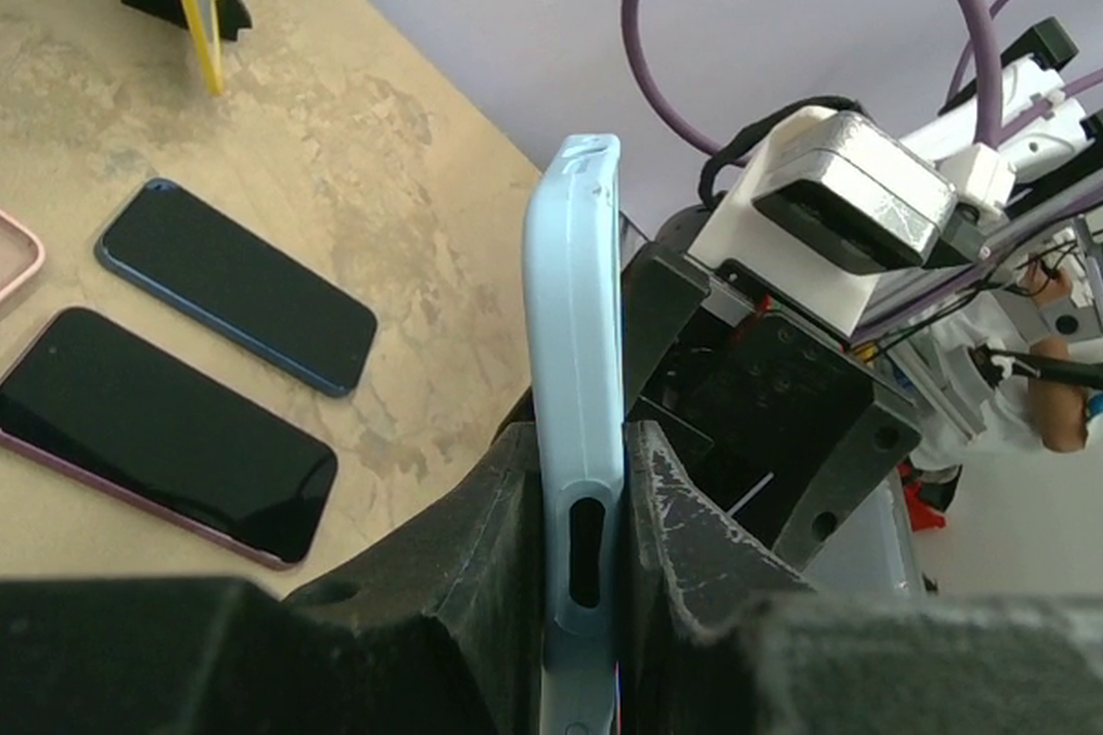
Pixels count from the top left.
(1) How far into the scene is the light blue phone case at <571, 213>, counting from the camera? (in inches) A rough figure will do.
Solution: Close to 4 in.
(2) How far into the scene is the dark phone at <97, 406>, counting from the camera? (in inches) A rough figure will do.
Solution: Close to 13 in.
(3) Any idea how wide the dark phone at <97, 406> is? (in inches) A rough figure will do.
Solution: About 3 in.
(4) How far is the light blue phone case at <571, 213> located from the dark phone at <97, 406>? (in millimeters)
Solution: About 319 mm apart.
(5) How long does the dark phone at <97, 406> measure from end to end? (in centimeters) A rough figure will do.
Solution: Around 14 cm, longest side.
